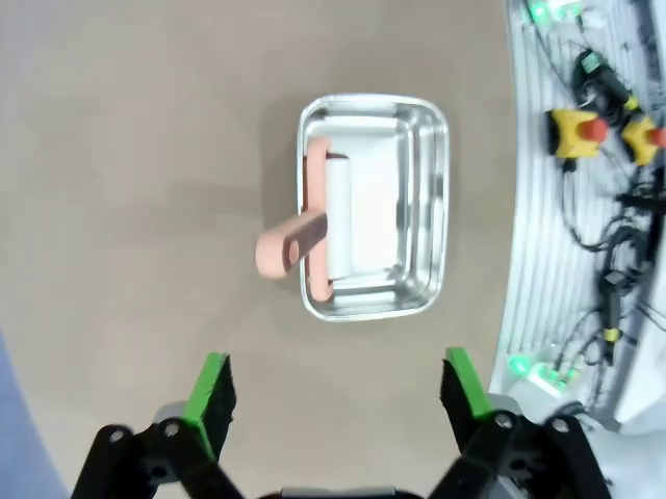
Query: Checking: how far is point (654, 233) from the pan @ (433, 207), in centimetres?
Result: 72.2 centimeters
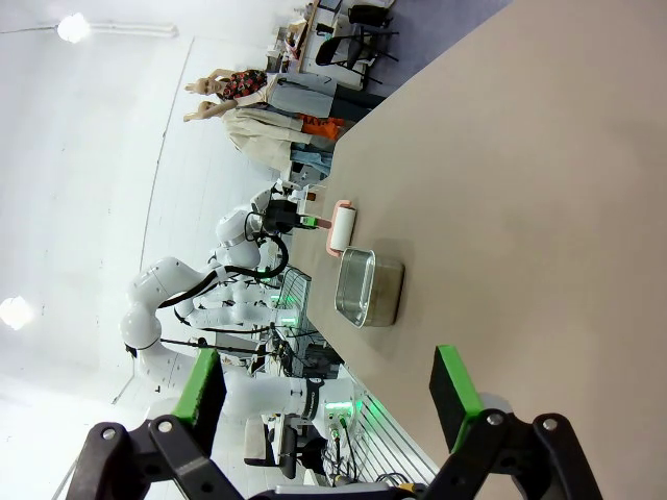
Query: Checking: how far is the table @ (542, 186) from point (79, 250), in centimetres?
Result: 474.8 centimeters
